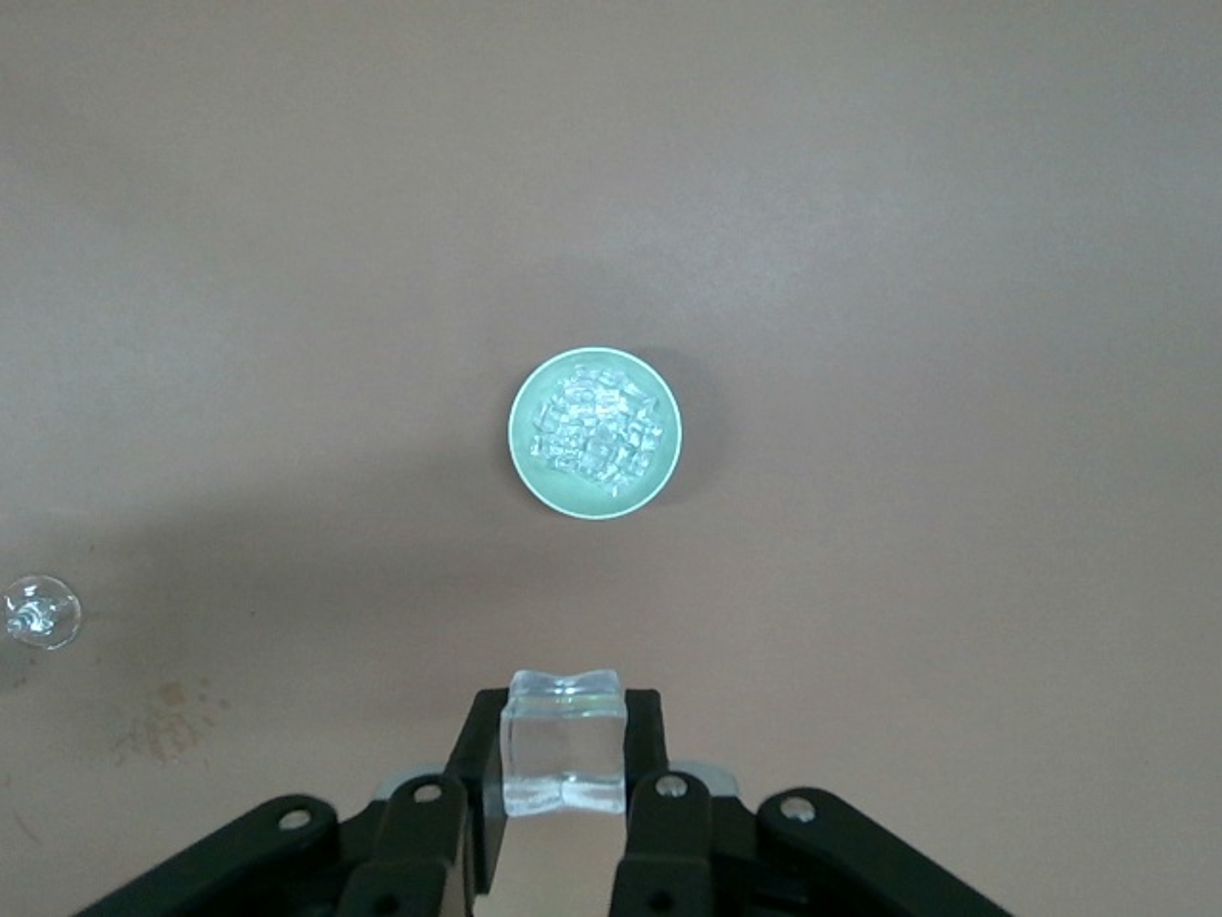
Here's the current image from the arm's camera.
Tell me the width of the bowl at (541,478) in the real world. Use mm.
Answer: 137 millimeters
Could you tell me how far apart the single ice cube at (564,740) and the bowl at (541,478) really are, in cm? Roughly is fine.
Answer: 45 centimeters
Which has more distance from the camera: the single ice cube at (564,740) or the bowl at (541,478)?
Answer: the bowl
